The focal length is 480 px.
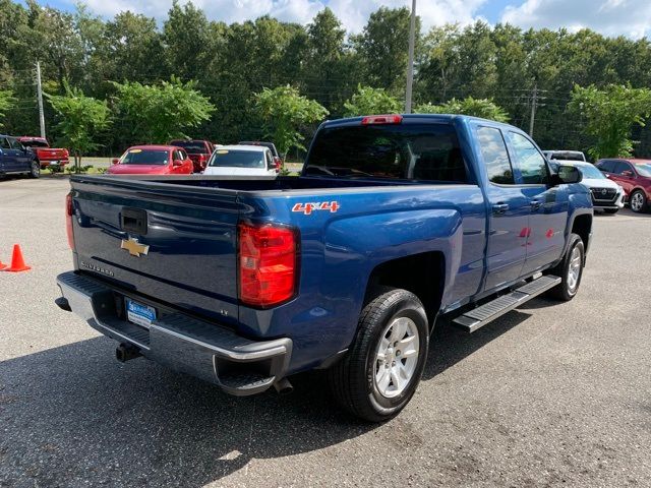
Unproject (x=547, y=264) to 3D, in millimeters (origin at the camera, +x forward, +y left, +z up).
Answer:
(5398, -2490, -234)

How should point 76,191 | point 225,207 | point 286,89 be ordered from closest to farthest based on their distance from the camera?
1. point 225,207
2. point 76,191
3. point 286,89

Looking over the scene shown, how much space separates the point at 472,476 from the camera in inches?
105

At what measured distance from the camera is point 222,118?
59.1 m

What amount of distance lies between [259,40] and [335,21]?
10709mm

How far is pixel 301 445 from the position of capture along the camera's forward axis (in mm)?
2932

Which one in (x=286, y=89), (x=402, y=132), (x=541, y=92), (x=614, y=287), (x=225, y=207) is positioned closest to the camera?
(x=225, y=207)

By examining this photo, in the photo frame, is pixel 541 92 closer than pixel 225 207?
No

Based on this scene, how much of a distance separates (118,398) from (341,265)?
1999 mm

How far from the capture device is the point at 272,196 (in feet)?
7.70

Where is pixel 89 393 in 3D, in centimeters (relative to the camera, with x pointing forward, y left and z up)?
(346, 170, -108)

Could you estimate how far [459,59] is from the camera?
228 ft

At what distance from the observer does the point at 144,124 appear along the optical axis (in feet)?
85.4

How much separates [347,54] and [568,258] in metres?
66.0

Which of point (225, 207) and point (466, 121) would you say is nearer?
point (225, 207)

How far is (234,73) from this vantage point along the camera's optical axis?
2363 inches

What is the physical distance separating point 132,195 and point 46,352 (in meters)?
2.11

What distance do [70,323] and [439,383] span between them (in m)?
3.58

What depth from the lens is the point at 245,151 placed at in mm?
15125

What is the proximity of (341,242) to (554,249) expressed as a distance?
3.65 meters

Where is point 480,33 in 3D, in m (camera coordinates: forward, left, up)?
(70.25, -22.61, 30.77)

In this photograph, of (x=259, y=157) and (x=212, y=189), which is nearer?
(x=212, y=189)

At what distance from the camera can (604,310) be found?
18.9ft
